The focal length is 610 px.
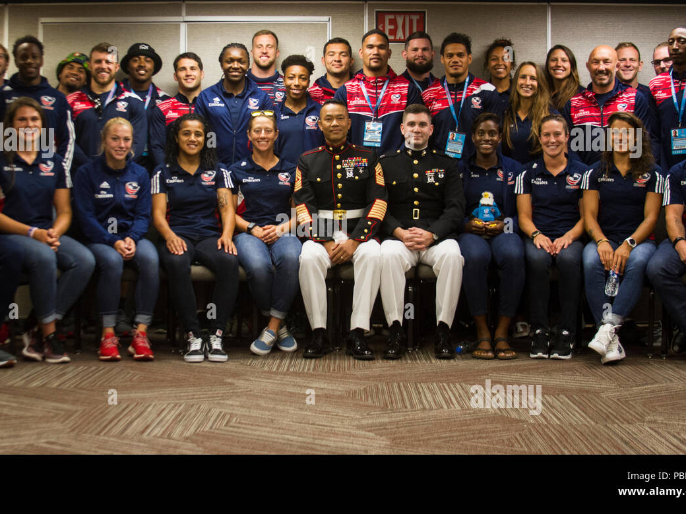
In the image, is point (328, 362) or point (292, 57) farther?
point (292, 57)

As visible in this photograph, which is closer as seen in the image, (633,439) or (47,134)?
(633,439)

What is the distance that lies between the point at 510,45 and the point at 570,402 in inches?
112

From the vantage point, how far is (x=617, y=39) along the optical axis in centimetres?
459

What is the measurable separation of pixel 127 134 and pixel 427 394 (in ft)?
7.17

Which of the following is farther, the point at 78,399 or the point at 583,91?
the point at 583,91

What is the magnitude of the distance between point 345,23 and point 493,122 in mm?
1538

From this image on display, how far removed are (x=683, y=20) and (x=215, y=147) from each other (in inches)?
142

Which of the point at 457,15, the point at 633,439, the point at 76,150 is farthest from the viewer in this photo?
the point at 457,15

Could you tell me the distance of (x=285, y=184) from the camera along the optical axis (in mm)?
3567

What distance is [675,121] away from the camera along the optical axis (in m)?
4.02

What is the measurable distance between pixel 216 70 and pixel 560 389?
325cm

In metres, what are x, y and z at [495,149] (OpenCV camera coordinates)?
(0.91, -0.64, 3.66)

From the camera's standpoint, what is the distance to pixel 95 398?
7.81 ft

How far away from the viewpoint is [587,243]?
355 centimetres

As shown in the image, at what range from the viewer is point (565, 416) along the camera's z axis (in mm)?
2257

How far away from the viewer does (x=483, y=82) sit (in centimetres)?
407

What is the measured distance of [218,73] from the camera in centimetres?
446

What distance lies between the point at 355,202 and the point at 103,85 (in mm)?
1898

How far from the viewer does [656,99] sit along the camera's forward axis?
4.15m

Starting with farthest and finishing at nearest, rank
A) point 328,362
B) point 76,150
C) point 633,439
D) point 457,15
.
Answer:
point 457,15 → point 76,150 → point 328,362 → point 633,439

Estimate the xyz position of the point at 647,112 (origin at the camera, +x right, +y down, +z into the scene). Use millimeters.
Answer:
(1965, -936, 4029)

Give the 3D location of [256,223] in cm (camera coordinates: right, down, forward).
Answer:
(-51, -20, 355)
